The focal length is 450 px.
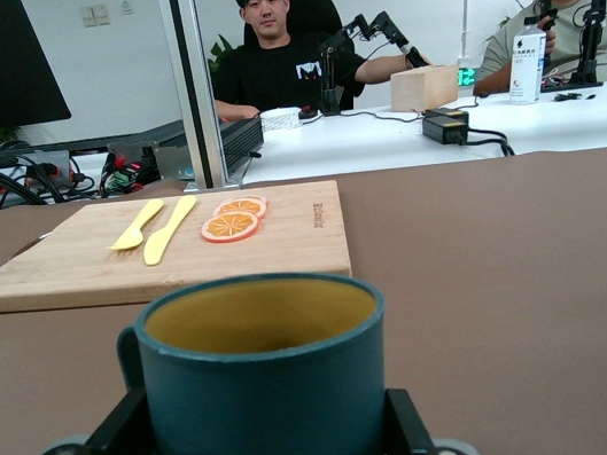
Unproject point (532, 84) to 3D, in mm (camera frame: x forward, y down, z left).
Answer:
(1050, -332, -531)

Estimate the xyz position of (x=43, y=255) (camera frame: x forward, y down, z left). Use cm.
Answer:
(43.3, 2.7, 25.8)

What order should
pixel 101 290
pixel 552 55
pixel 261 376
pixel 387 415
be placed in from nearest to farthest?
1. pixel 261 376
2. pixel 387 415
3. pixel 101 290
4. pixel 552 55

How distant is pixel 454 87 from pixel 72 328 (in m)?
1.16

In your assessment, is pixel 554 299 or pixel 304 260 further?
pixel 304 260

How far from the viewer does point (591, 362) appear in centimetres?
24.1

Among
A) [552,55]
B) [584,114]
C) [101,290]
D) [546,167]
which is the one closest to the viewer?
[101,290]

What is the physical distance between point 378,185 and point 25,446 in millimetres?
459

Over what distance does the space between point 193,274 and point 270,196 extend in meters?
0.19

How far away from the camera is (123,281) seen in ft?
1.18

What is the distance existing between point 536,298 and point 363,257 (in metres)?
0.14

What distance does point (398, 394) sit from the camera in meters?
0.14

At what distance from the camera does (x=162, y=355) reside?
112mm

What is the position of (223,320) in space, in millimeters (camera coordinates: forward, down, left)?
(159, 34, 29)

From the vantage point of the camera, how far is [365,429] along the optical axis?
0.12 meters

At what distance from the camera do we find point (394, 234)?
428mm

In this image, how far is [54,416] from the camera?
24.4 centimetres

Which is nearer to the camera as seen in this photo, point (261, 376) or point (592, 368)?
point (261, 376)

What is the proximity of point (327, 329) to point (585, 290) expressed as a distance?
0.795 feet

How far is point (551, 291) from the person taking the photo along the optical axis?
1.019 feet

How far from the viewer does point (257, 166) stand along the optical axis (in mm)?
780

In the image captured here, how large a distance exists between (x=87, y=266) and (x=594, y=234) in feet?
1.47

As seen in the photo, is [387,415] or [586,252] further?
[586,252]
